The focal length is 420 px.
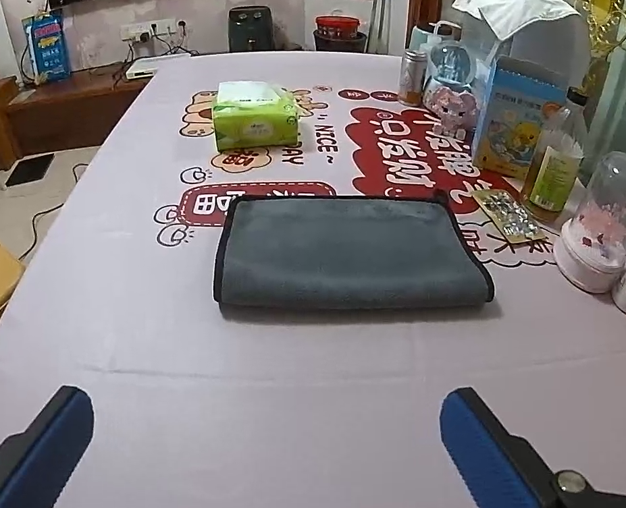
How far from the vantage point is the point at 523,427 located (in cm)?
33.9

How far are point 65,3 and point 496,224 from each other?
252.1 cm

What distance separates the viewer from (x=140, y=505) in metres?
0.273

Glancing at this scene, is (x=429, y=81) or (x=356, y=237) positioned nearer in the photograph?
(x=356, y=237)

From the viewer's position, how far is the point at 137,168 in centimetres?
61.8

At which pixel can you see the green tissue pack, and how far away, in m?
(256, 124), 0.630 m

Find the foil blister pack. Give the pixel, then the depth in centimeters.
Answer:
(508, 216), 55.4 centimeters

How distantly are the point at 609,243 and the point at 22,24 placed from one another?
290.4 cm

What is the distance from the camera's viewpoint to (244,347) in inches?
15.50

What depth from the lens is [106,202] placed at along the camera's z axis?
1.817 ft

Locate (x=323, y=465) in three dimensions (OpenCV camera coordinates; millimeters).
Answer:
(12, 174, 314)

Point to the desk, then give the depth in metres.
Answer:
(306, 424), 0.340 metres

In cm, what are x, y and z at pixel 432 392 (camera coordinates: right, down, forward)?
(11.5, 12.8, 36.7)

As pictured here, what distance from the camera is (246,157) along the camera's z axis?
64.3cm

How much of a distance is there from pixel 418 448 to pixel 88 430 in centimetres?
30.3

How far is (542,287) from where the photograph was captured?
0.470m

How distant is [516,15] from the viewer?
595 millimetres

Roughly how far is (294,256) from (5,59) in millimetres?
2689

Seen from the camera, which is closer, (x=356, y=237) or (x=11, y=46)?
(x=356, y=237)

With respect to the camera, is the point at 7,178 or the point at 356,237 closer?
the point at 356,237
